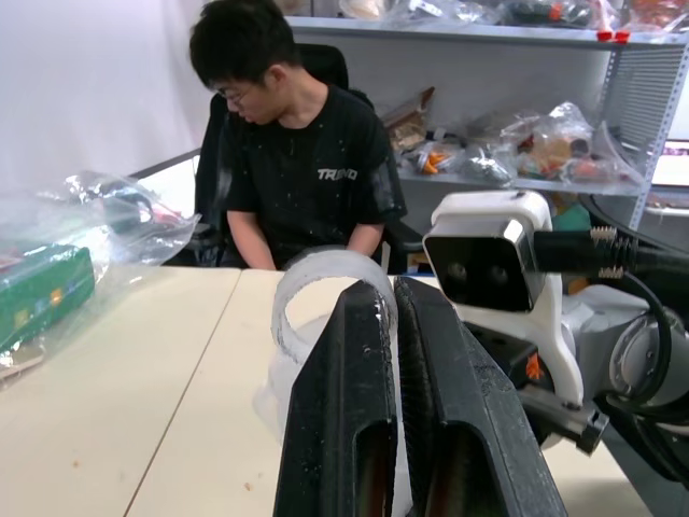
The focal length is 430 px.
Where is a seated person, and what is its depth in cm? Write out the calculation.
Position in the image: (296, 162)
Edge pixels: (226, 141), (374, 112)
Size in the image = sqrt((374 - 226)^2 + (141 - 112)^2) = 151 px
True size: about 35.9 cm
Distance = focal length * true size / size in the image = 430 * 35.9 / 151 = 102.2 cm
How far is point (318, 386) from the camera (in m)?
0.066
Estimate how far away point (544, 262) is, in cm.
15.7
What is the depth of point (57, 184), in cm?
58.5
